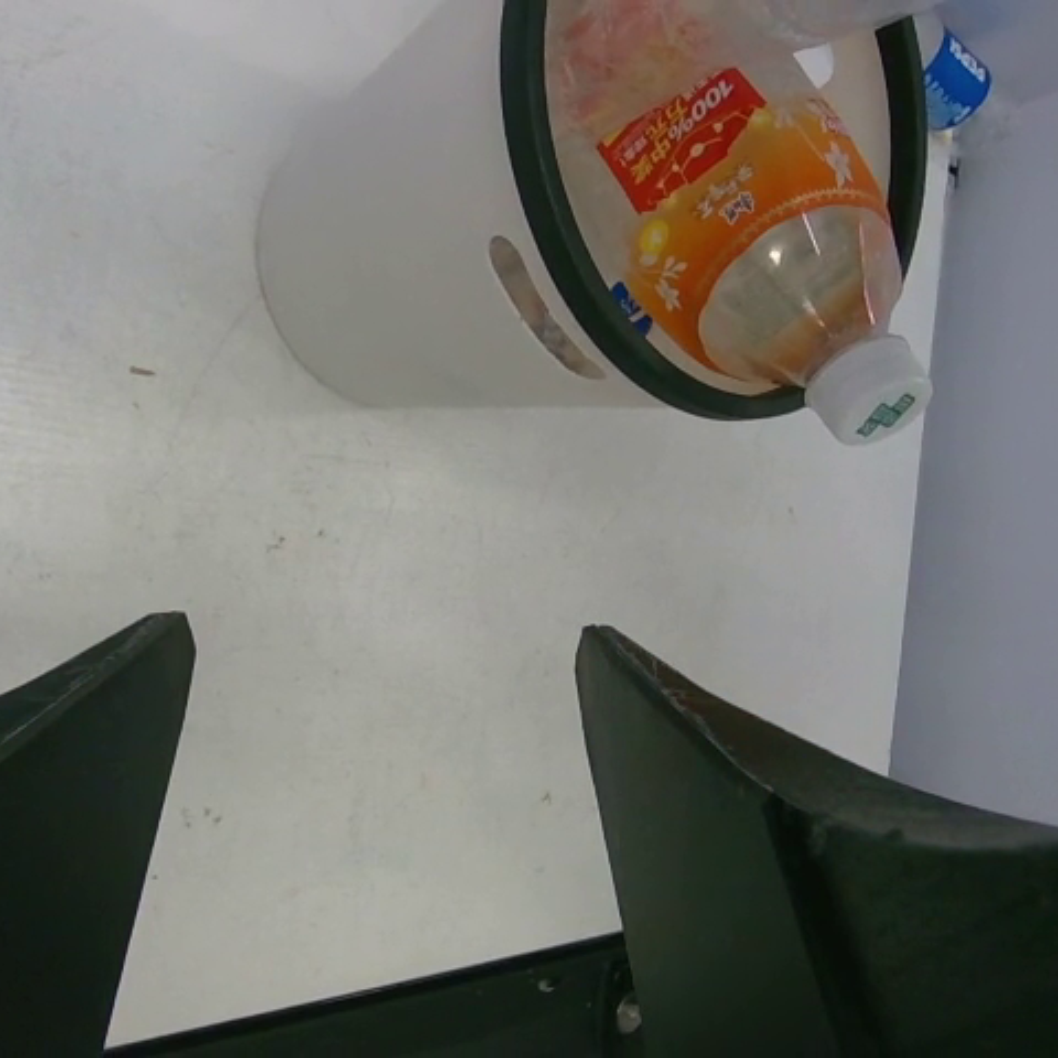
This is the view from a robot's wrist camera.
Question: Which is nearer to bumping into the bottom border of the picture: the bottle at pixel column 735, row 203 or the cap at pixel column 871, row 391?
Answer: The cap

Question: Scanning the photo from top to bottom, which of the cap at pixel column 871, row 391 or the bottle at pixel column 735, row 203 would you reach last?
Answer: The cap

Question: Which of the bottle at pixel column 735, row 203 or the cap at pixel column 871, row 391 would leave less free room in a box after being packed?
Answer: The bottle

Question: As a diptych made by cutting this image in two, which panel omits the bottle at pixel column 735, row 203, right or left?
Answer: Left

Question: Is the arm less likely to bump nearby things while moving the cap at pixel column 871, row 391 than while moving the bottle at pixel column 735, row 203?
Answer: Yes

